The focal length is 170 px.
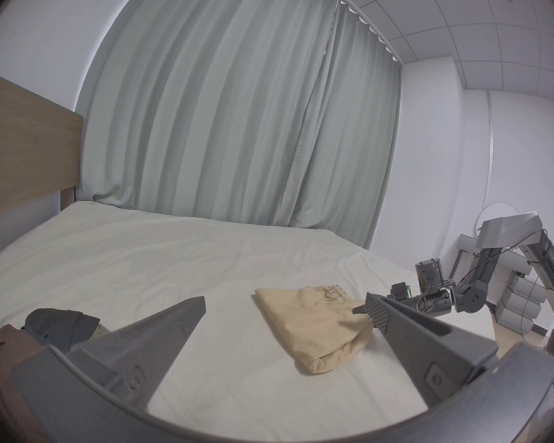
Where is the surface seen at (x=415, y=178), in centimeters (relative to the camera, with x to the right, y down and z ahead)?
(161.4, -49.3, 161.6)

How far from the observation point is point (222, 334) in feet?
1.021

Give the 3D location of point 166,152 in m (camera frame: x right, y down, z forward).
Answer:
(-0.660, -0.402, 0.870)

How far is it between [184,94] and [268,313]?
1.172m

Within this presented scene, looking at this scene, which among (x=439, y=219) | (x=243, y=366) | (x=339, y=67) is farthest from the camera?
(x=439, y=219)

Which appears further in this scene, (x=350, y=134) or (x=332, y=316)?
(x=350, y=134)

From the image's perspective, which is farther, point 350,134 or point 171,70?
point 350,134

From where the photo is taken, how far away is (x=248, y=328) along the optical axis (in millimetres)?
347

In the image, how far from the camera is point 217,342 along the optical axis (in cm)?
28.6

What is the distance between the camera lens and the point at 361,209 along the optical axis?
5.891 ft

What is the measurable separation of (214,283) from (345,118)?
164.1 centimetres

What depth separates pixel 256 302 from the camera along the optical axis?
442 millimetres

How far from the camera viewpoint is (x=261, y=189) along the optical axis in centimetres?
124.8

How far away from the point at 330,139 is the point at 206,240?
1.242 meters

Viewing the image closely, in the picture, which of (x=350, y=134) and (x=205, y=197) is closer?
(x=205, y=197)

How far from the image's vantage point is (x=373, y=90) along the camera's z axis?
139.1 cm

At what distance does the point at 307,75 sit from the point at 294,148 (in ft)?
2.068

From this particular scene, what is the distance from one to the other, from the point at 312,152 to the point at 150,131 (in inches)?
45.29

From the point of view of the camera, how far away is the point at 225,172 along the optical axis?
1055mm

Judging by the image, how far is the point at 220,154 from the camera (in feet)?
3.305

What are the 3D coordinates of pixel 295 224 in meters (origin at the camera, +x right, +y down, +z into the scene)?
(0.158, 0.030, 1.459)

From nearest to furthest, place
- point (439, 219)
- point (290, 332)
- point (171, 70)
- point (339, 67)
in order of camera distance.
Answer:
point (290, 332) → point (171, 70) → point (339, 67) → point (439, 219)

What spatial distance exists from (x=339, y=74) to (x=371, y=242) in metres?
1.927
